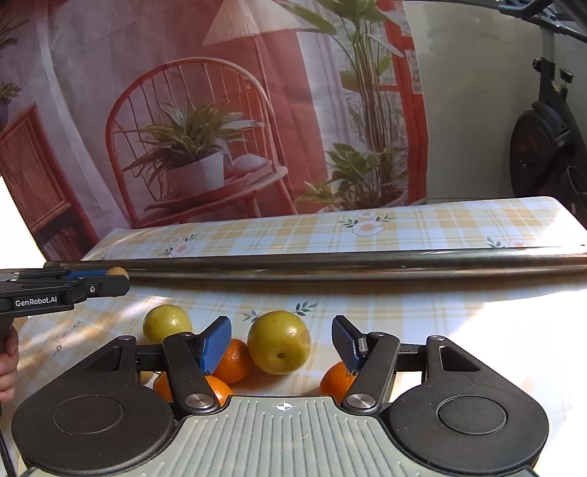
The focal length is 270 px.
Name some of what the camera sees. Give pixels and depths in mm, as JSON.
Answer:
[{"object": "table", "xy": [459, 330], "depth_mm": 176}]

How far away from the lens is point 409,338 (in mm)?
187

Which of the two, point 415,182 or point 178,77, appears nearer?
point 178,77

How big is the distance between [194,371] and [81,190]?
68.8 centimetres

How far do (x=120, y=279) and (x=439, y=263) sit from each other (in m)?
0.277

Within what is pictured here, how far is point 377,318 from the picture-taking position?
0.212 meters

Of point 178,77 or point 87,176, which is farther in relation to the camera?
point 87,176

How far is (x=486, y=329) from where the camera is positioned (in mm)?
166

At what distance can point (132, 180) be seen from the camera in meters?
0.575

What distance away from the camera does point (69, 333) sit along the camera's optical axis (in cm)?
29.6

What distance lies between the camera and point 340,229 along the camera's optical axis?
334 millimetres

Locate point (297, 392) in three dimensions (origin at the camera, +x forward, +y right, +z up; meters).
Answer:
(0.179, 0.012, -0.097)

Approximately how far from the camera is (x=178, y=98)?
510 mm

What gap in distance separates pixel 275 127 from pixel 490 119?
1003mm

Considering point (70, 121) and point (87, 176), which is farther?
point (87, 176)

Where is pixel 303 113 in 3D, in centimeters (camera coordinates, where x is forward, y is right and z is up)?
(62.2, 5.7, 35.7)

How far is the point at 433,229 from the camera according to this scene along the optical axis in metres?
0.285

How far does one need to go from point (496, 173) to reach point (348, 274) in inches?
49.37
